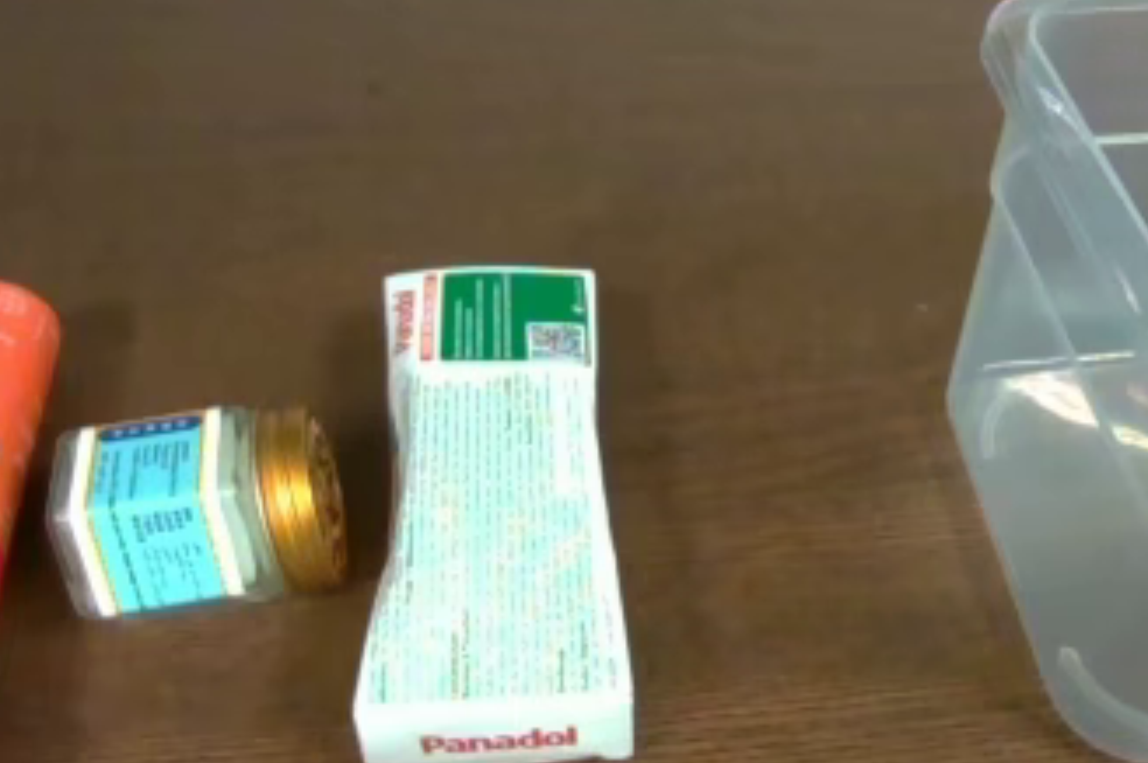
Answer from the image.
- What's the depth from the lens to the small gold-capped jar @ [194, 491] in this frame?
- I'd estimate 8.7 inches.
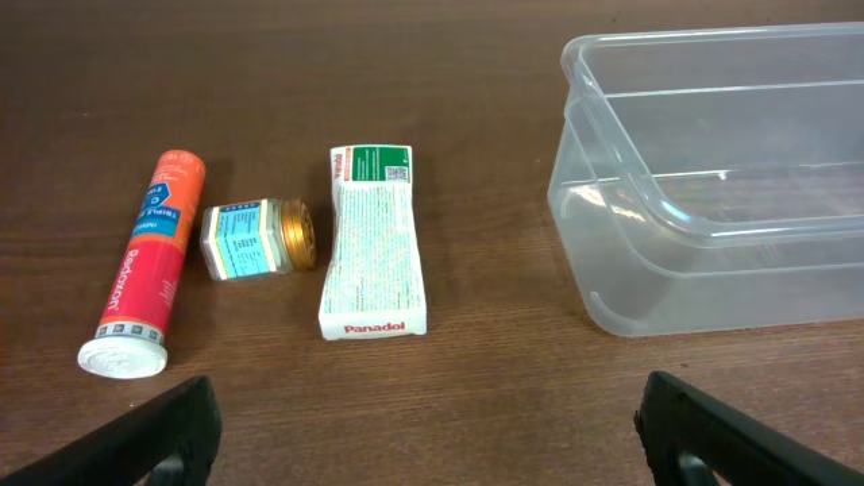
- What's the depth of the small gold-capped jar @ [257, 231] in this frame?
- I'd estimate 8.7 inches.
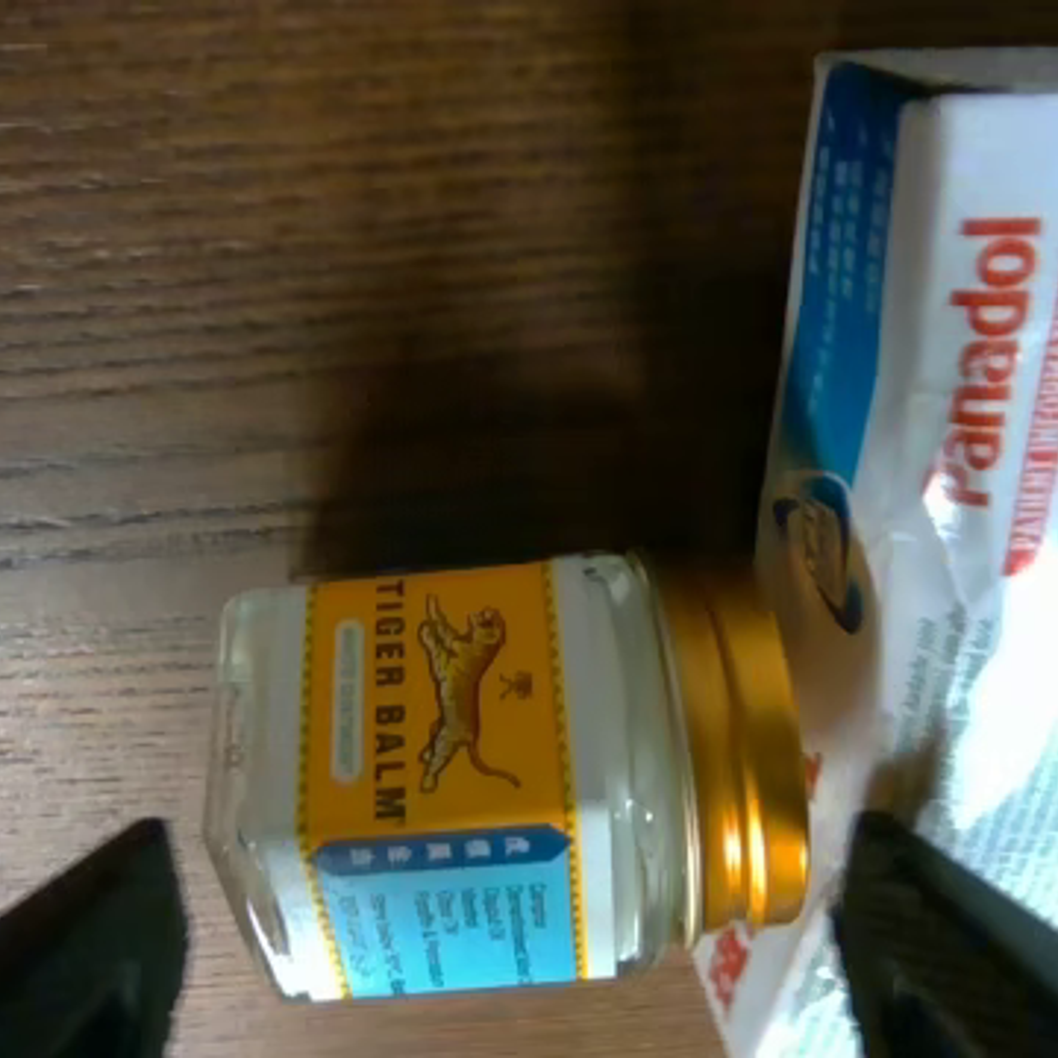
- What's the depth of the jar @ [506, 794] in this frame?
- I'd estimate 3.2 inches.
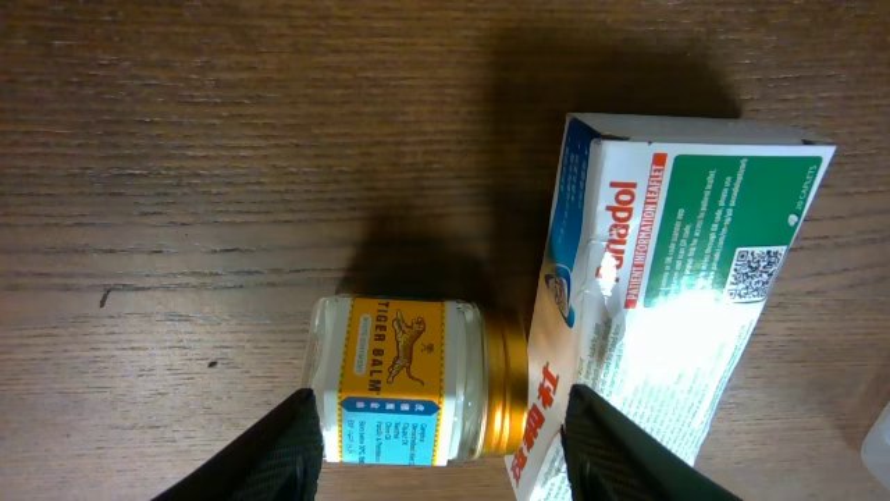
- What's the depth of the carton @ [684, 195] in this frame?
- I'd estimate 3.5 inches.
